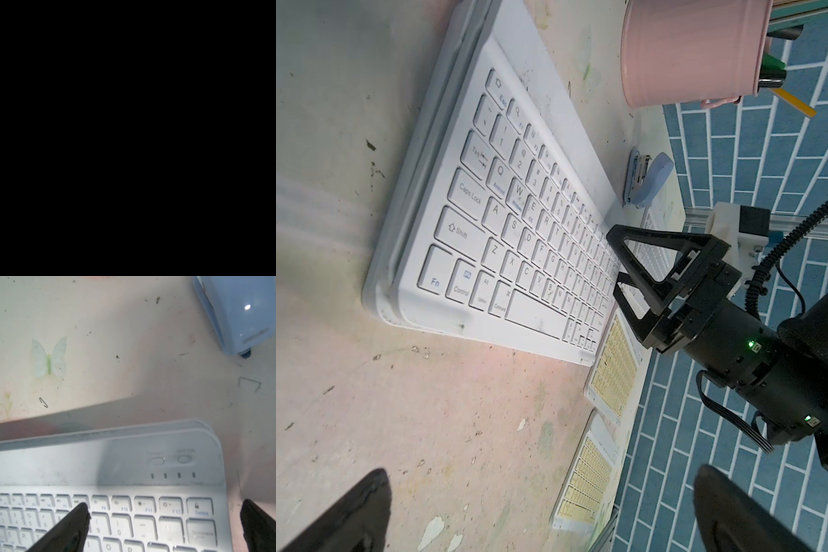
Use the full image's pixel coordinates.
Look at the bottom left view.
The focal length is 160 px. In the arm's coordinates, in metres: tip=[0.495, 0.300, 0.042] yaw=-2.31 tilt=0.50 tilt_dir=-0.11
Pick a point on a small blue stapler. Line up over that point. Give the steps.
Small blue stapler: at (242, 314)
Spot straight below the gripper: (161, 507)
Offset right in the picture ~ 0.038 m
Offset up in the picture ~ 0.094 m
Picture right, in the arm's axes = (cos(yaw), sin(yaw)) = (cos(-2.31), sin(-2.31)) = (-0.674, -0.739)
Picture up, in the arm's axes = (-sin(yaw), cos(yaw)) = (0.739, -0.674)
Move = offset right * picture right + offset up * picture up = 0.038 * (-0.674, -0.739) + 0.094 * (0.739, -0.674) = (0.044, -0.091) m
New position = tip + move = (0.495, 0.300) + (0.044, -0.091) = (0.539, 0.209) m
Length of the move = sqrt(0.044**2 + (-0.091)**2) = 0.101 m
Lined up before the move (within 0.02 m)? 0.101 >= 0.02, so no
